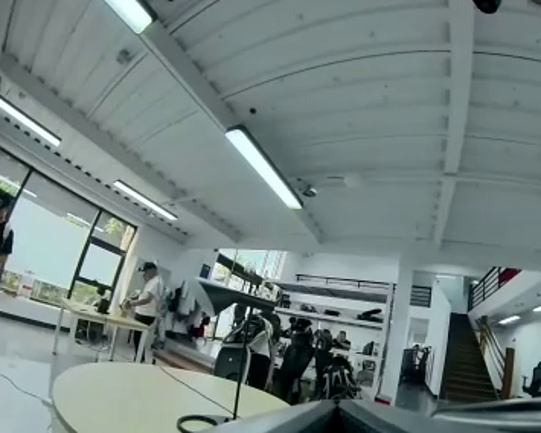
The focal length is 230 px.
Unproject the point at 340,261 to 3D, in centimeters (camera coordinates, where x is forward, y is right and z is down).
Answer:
(472.6, 149.3, 93.7)

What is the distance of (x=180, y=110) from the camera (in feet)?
6.897

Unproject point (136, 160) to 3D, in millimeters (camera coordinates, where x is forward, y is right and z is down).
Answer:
(2938, -1695, -754)

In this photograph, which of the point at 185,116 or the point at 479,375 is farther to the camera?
the point at 479,375

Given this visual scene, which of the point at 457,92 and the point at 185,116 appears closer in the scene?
the point at 457,92

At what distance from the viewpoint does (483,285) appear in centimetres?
398.2

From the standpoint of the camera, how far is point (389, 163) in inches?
73.60

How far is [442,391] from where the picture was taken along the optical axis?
8.301 feet

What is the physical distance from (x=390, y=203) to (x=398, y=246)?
786mm

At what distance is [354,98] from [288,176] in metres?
1.102

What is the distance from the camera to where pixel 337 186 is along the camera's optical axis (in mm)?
2385

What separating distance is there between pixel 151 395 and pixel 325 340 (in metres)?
1.665

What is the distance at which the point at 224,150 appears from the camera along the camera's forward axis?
2430mm

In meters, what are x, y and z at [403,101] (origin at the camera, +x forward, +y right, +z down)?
(1.374, 0.824, -0.820)

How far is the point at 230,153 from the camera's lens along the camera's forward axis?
8.017 ft

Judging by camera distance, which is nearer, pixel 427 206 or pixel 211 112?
pixel 211 112

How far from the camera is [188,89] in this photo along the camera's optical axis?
1.610m

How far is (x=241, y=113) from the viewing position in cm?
195.4

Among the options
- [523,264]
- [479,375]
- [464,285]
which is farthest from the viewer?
[464,285]

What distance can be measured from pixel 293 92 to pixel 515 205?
226.5cm

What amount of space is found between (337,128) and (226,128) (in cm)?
85.8

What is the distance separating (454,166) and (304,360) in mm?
2115

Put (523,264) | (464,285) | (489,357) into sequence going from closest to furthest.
1. (523,264)
2. (489,357)
3. (464,285)
